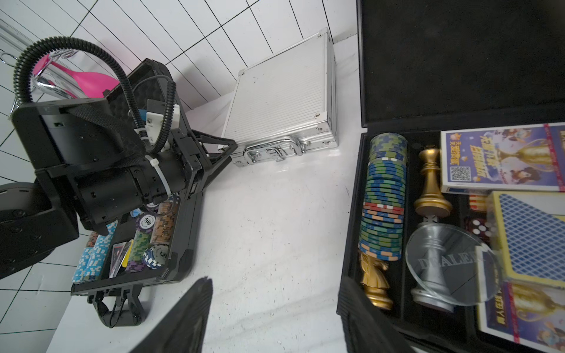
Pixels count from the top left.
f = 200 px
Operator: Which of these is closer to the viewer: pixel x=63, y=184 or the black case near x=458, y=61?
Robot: Between pixel x=63, y=184 and the black case near x=458, y=61, the one that comes first in depth is pixel x=63, y=184.
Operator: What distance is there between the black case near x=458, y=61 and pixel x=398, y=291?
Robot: Straight-line distance, the black case near x=458, y=61 to pixel x=398, y=291: 9.0 inches.
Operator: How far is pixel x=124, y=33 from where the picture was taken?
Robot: The estimated depth of pixel x=124, y=33 from the camera is 18.9 inches.
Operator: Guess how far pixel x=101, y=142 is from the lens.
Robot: Pixel x=101, y=142 is at a depth of 6.8 inches.
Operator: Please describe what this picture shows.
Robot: The picture shows a robot arm with a black gripper over a white surface that holds a silver case and dark cases containing poker chips, with playing cards, chess pieces, dice and a clear dealer disc in the case on the right.
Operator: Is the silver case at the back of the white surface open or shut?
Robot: The silver case is shut.
